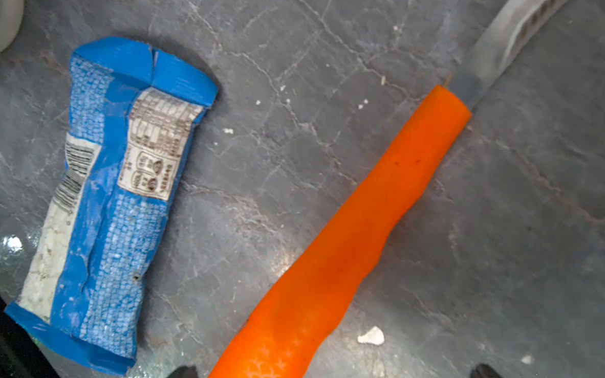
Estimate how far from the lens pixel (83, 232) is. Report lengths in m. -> about 0.149 m
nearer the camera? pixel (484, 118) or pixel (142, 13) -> pixel (484, 118)
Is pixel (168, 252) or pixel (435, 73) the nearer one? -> pixel (435, 73)
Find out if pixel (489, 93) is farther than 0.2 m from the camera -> no
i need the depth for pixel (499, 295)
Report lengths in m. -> about 0.118 m
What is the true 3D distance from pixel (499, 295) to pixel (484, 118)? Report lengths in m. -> about 0.059 m
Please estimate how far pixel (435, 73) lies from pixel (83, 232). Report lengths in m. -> about 0.150 m
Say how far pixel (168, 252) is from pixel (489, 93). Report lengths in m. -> about 0.144 m
